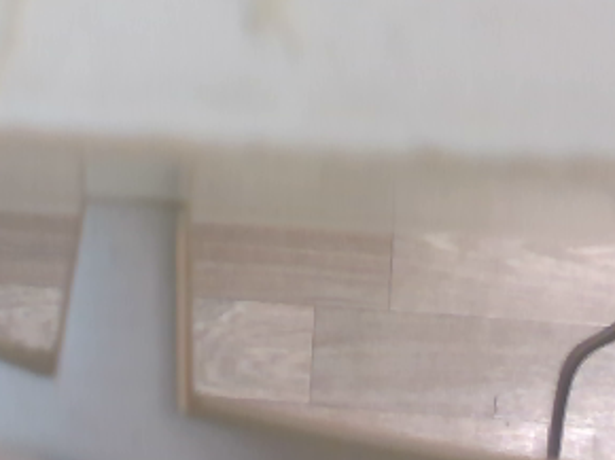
Taking depth into account, the spot at pixel (539, 357) and the spot at pixel (342, 244) are 5.9 inches apart.
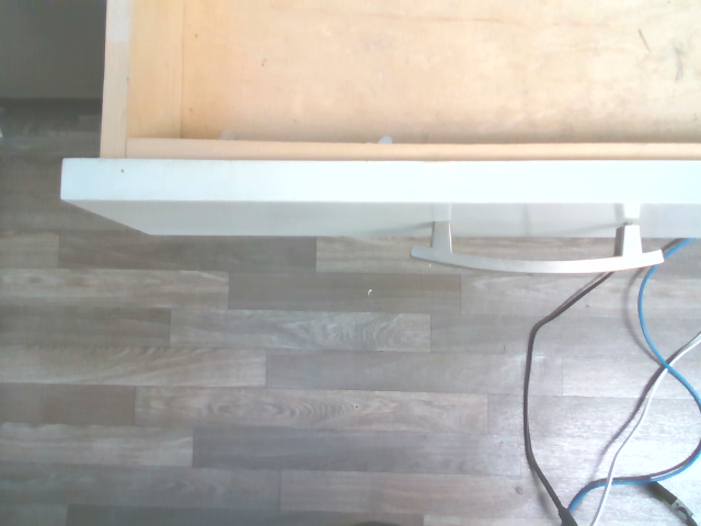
Taking depth into account, the grey wood-plank floor located at (274, 382) and the spot at pixel (560, 278) are 20.2 inches apart.
